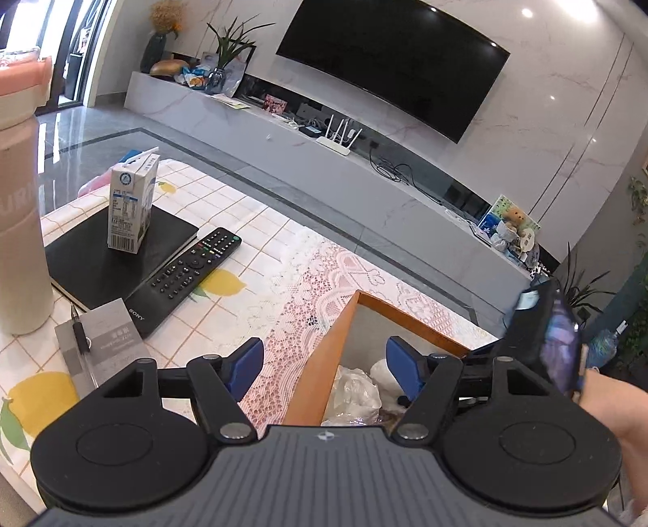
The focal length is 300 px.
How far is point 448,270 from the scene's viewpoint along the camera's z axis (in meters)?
1.69

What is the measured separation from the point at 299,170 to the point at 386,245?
2.081 ft

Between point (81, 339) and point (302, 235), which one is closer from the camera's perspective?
point (81, 339)

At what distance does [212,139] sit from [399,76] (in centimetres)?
114.7

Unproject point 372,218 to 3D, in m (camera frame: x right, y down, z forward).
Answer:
(0.264, -0.290, 1.658)

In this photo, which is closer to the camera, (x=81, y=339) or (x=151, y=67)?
(x=81, y=339)

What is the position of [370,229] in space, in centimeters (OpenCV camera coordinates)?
(25.5, -23.3, 169.2)

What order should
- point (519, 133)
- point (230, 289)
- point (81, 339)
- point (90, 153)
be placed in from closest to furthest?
point (81, 339) < point (230, 289) < point (90, 153) < point (519, 133)

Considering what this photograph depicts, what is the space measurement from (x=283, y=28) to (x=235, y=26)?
34.4 centimetres

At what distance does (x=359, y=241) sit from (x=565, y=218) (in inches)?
56.92

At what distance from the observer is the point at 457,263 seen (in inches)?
65.15

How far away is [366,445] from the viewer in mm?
57

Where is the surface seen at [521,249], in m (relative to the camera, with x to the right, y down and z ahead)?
(1.233, -0.136, 1.625)

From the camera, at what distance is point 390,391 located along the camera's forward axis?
0.867ft

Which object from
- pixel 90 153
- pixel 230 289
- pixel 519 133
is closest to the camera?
pixel 230 289

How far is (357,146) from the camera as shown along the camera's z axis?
1707mm

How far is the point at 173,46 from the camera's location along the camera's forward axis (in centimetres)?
156.5

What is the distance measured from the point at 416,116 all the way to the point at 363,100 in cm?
33.1

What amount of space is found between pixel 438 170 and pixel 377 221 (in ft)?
1.67

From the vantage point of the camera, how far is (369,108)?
1.58 m

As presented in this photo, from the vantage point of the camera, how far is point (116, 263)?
288 mm

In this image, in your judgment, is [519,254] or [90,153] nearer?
[90,153]

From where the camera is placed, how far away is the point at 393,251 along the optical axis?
63.58 inches
